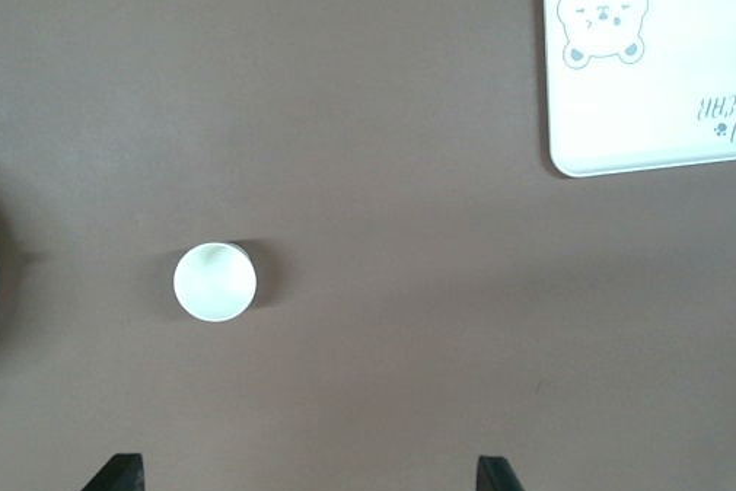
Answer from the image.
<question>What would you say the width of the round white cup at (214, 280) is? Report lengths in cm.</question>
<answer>approximately 7.9 centimeters</answer>
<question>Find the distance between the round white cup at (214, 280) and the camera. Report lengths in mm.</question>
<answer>approximately 539 millimeters</answer>
